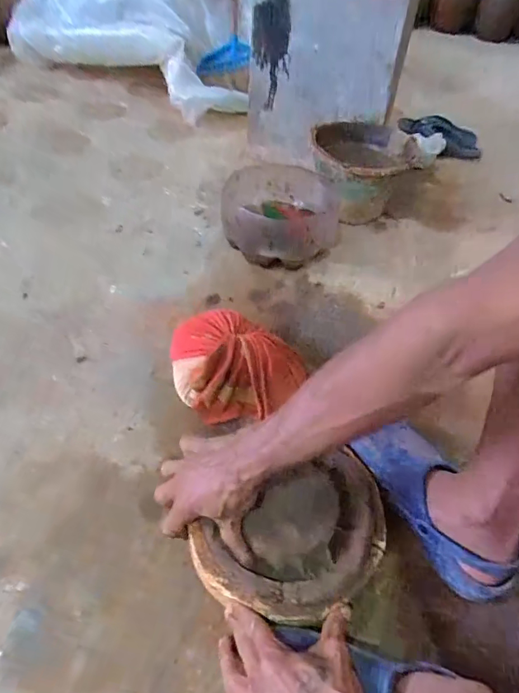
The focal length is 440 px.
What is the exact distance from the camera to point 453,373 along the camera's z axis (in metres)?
0.34

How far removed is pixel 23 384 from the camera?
0.68 m

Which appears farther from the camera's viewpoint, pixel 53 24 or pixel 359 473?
pixel 53 24

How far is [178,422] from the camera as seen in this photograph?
65.0 centimetres

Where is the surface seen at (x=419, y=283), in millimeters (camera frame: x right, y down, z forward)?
(349, -137, 950)

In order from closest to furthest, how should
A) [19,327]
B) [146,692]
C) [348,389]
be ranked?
[348,389], [146,692], [19,327]

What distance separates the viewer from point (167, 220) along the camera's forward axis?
1.01m

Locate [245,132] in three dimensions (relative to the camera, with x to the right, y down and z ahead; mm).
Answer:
(-42, -659, 1348)

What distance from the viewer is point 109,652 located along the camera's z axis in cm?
45.9

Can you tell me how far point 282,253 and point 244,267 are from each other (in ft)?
0.28

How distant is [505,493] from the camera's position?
1.498 ft

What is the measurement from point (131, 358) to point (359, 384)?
47.2cm

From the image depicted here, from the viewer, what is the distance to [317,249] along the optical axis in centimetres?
90.9

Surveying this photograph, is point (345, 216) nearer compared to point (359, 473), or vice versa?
point (359, 473)

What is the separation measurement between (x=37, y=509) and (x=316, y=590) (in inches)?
13.89

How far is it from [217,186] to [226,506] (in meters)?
0.91

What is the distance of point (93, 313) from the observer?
2.583 feet

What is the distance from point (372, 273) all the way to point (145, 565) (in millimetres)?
706

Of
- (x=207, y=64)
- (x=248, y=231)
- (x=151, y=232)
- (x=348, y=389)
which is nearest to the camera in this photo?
(x=348, y=389)

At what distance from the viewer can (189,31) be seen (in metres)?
1.44

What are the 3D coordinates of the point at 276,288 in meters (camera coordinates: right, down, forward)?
(0.036, -0.122, 0.910)

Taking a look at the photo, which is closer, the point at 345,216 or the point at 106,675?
the point at 106,675

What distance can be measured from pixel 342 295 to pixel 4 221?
732mm
